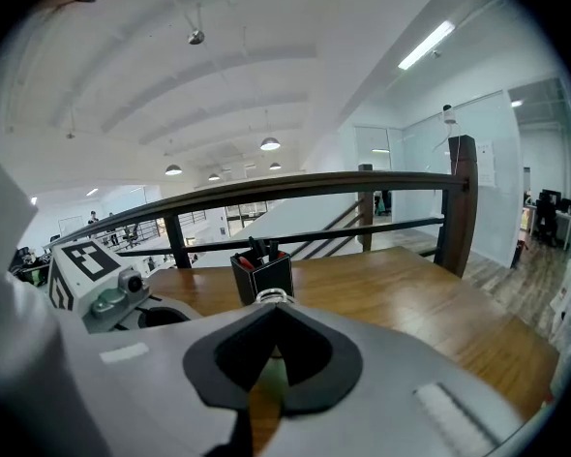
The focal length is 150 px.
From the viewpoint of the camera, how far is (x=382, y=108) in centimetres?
234.9

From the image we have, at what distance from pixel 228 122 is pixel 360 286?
4.86 m

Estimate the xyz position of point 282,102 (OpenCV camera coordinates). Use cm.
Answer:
(-4.5, -323.7, 307.0)

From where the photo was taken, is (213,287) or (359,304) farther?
(213,287)

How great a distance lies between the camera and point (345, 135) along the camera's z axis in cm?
252.9

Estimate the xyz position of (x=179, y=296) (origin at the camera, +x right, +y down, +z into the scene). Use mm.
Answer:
(-302, 198, 338)

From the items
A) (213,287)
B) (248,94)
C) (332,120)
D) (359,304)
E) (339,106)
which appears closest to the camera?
(359,304)

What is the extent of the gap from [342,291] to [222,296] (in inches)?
11.90

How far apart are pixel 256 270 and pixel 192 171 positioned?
6825 millimetres

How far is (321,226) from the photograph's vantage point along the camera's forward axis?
6.944ft

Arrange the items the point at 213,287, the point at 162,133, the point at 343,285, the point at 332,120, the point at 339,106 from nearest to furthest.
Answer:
the point at 343,285, the point at 213,287, the point at 339,106, the point at 332,120, the point at 162,133

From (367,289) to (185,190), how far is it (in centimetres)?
667.3

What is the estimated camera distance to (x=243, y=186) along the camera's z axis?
49.6 centimetres

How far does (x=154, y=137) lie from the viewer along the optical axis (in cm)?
292.2

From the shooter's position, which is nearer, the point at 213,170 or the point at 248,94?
the point at 248,94

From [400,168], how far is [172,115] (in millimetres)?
5619

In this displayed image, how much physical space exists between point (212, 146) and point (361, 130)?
4.64 m

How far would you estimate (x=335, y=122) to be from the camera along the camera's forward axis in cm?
219.2

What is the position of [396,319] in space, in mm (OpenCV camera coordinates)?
(208, 168, 211)

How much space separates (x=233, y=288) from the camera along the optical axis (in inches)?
15.03

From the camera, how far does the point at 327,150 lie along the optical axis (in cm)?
325.3

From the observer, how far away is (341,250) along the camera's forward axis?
87.99 inches

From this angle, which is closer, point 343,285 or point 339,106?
point 343,285
